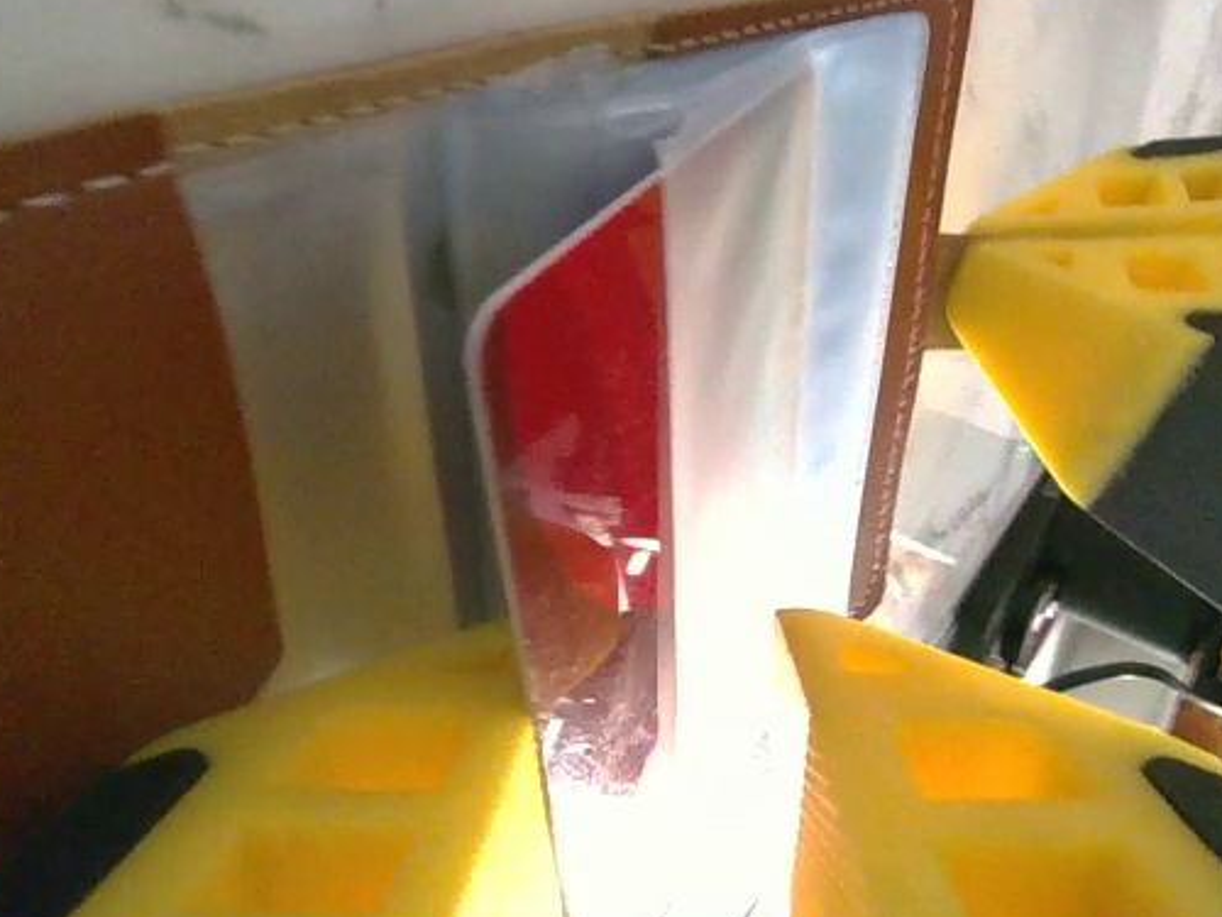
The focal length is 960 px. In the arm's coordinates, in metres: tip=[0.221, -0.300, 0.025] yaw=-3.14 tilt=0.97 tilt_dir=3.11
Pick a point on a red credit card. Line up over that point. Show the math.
Red credit card: at (582, 414)
Where the gripper would land: (613, 625)
Offset right in the picture ~ -0.004 m
Offset up in the picture ~ 0.029 m
Picture right, in the arm's axes = (cos(yaw), sin(yaw)) = (cos(-3.14), sin(-3.14)) = (-1.000, -0.002)
Picture up, in the arm's axes = (-sin(yaw), cos(yaw)) = (0.002, -1.000)
Move = offset right * picture right + offset up * picture up = -0.004 * (-1.000, -0.002) + 0.029 * (0.002, -1.000) = (0.004, -0.029) m
Target = tip + move = (0.221, -0.300) + (0.004, -0.029) = (0.225, -0.329) m
Distance to move = sqrt(0.004**2 + (-0.029)**2) = 0.029 m
Lined up to begin with (within 0.02 m)? 0.029 >= 0.02, so no
